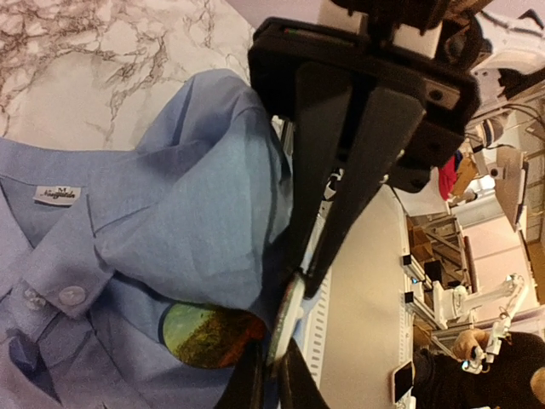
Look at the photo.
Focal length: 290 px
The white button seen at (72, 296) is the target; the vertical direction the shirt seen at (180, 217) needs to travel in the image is down.
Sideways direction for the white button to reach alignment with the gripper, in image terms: right.
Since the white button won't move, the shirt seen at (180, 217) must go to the left in the image to meet it.
